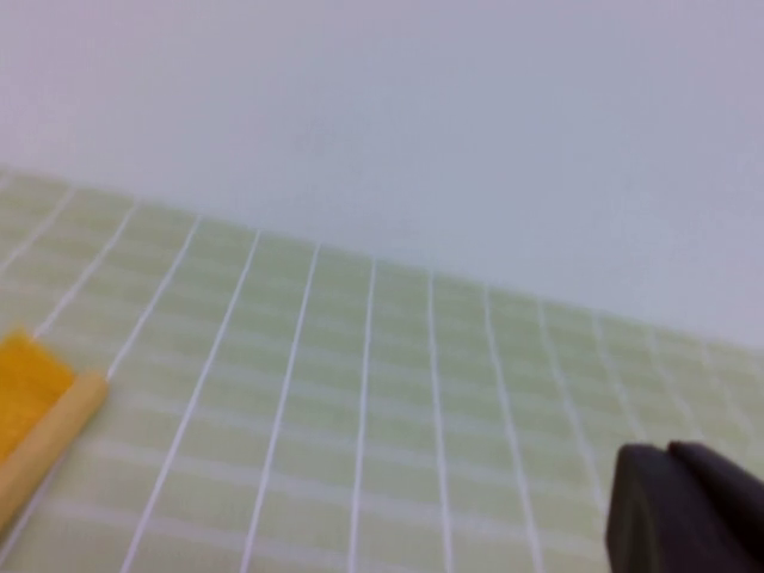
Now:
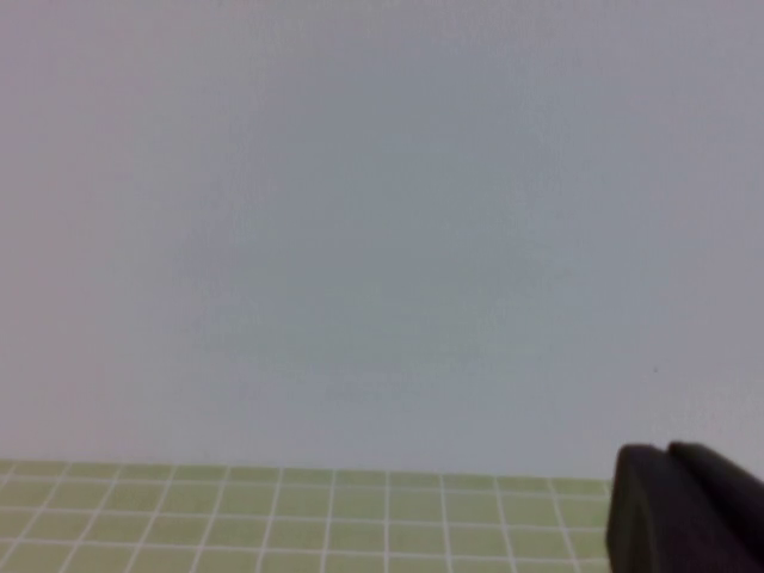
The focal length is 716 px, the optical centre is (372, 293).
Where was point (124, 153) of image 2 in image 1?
out of view
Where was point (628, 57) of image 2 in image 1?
out of view
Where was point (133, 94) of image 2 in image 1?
out of view
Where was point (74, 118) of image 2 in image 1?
out of view
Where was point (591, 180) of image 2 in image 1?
out of view
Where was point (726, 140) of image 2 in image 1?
out of view
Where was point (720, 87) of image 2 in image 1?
out of view
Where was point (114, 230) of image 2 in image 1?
out of view
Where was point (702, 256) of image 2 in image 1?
[745, 51]
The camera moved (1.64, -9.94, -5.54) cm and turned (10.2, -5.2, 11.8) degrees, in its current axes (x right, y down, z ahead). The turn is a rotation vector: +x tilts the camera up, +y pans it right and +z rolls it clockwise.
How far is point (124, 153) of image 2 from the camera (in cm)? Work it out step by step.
Same point in image 1: out of view, so can't triangulate
Depth by eye ≈ 52.4 cm
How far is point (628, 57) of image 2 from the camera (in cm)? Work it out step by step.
Same point in image 1: out of view, so can't triangulate
Depth by eye ≈ 48.6 cm
